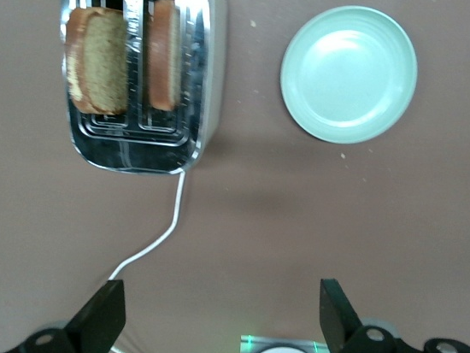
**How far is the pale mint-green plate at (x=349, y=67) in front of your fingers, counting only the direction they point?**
Approximately 35.4 cm.

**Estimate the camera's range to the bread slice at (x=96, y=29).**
Approximately 31.2 cm.

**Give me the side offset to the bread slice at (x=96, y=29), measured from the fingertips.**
Left by 13.0 cm.

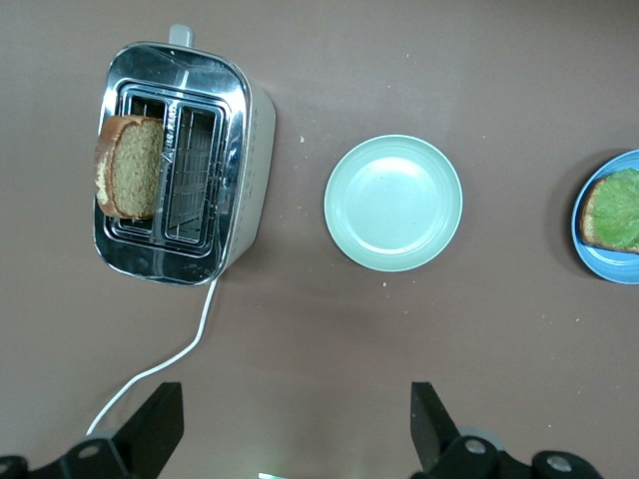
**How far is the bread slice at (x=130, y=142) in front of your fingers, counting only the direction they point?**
Approximately 21.9 cm.

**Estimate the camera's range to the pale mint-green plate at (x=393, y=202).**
Approximately 57.2 cm.

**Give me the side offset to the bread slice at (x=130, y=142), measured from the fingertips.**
Left by 17.5 cm.

